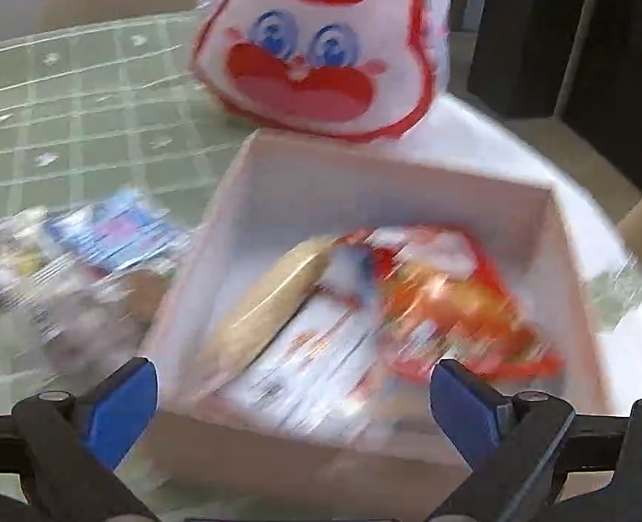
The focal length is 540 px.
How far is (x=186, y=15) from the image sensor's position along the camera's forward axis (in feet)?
1.916

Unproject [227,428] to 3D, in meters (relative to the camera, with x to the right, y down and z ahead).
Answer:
(-0.034, 0.061, 0.193)

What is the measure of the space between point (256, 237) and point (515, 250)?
0.573 feet

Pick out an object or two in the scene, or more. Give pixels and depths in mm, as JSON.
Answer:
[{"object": "tan bar", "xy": [278, 292], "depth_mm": 295}, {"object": "box", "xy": [574, 255], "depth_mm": 284}, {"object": "red snack packet", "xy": [463, 300], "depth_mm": 279}, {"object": "big rabbit-face bag", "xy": [322, 33], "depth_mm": 399}]

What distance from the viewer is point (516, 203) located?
342 millimetres

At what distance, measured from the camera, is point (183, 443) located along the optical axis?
0.207 m

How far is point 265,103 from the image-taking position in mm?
447

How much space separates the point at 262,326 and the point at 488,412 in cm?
18.5

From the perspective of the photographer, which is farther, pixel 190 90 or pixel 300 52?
pixel 190 90

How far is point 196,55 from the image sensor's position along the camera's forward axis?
44.7 cm

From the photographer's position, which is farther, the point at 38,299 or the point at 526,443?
the point at 38,299

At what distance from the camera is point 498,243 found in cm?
35.8

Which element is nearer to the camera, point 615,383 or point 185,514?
point 185,514

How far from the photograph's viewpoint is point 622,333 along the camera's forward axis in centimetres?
32.9

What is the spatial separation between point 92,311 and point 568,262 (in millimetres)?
264

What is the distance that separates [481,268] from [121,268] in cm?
21.2

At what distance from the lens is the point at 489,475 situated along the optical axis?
69 millimetres

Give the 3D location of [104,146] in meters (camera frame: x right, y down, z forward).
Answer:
(-0.183, -0.096, 0.435)
